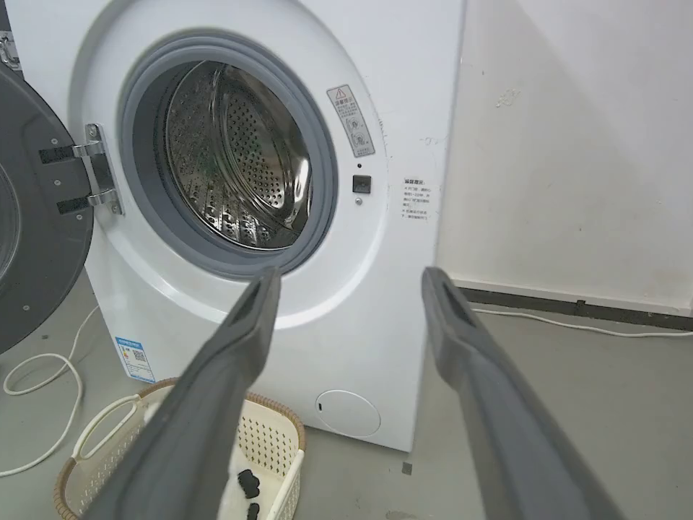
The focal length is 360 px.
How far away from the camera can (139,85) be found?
45.9 cm

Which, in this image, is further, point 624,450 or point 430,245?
point 624,450

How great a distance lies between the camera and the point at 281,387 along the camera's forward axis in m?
0.614

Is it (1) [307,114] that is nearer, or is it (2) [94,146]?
(1) [307,114]

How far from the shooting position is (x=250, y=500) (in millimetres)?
508

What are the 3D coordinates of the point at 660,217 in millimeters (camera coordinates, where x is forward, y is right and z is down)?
(807, 724, -98)

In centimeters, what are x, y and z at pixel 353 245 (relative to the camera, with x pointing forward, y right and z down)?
(46.9, 0.9, -2.0)

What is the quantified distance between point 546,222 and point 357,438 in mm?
678

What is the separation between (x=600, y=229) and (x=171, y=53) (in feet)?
3.119

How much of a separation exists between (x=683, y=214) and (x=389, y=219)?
81.0cm

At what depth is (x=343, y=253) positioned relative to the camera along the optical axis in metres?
0.479

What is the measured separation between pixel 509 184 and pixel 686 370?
58.0 cm

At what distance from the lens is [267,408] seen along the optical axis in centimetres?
54.8

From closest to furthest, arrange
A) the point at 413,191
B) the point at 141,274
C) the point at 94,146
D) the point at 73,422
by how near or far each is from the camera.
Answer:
the point at 413,191
the point at 94,146
the point at 141,274
the point at 73,422

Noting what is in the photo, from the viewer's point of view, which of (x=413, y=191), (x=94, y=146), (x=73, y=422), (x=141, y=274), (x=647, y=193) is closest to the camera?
(x=413, y=191)

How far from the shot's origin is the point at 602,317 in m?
0.946

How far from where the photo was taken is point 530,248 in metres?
0.925

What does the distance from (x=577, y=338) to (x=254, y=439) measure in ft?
2.649

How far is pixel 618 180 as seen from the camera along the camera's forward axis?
797 millimetres

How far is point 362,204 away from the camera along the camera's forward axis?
44.1 cm

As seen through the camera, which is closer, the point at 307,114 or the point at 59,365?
the point at 307,114

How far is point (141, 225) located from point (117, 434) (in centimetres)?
32.2

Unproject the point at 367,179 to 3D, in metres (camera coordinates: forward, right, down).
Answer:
(0.424, 0.025, -0.096)
